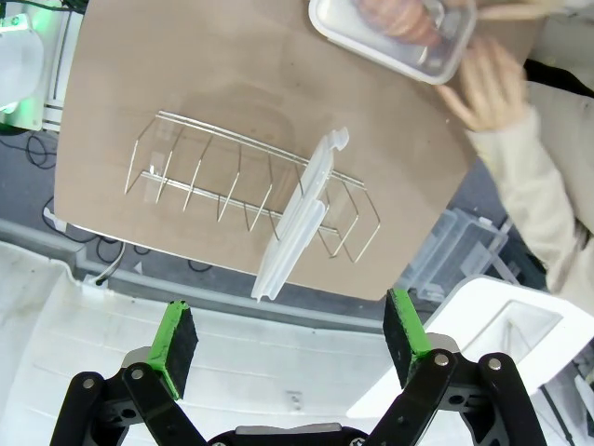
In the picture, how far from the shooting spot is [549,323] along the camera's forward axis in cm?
84.8

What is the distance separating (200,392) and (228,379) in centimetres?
15.8

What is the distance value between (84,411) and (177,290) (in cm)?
171.5

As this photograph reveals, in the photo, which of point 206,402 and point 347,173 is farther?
point 206,402

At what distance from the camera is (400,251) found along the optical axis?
569mm

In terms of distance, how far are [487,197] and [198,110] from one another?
1.67m

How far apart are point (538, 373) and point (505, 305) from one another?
2.342 ft

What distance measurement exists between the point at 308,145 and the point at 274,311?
1.53 meters

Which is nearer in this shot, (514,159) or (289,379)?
(514,159)

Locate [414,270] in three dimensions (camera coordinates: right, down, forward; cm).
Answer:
(63.2, 25.3, 174.1)

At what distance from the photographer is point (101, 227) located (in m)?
0.46

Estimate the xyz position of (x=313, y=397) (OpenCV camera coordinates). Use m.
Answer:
(0.078, 0.836, 1.490)

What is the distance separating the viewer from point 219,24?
0.35 meters

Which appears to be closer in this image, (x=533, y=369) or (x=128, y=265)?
(x=533, y=369)

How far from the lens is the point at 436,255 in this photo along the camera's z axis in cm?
169.3

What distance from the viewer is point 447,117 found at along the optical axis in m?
0.45

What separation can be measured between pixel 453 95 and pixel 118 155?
1.429 feet

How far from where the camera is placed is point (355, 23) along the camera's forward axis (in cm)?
36.6

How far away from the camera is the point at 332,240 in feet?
1.75

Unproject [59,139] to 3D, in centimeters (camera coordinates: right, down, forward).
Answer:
(-32.6, -11.7, 37.7)

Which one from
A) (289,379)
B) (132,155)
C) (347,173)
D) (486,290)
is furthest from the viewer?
(289,379)

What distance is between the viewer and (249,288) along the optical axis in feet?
5.75

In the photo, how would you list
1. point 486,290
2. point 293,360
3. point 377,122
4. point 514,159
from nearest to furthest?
point 514,159
point 377,122
point 486,290
point 293,360
